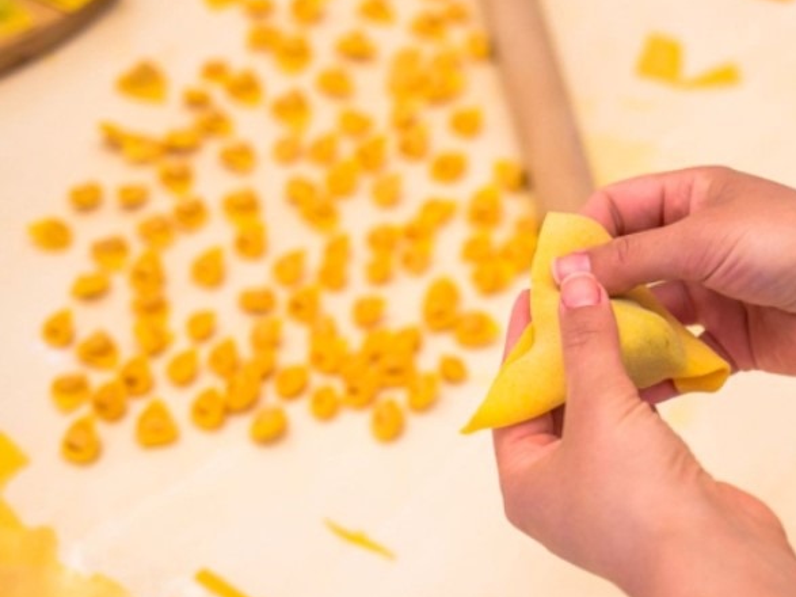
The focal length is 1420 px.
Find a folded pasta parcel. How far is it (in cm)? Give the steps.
Position in the image: (633, 324)
Edges: (514, 346), (688, 330)
Size in pixels = √((688 − 514)² + (346 − 330)²) = 175 px
Real size ≈ 7.6 cm
Distance = focal length × real size / size in pixels = 1420 × 7.6 / 175 = 61.7 cm
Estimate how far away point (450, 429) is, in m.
0.784
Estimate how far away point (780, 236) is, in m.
0.627
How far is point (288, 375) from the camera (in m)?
0.787
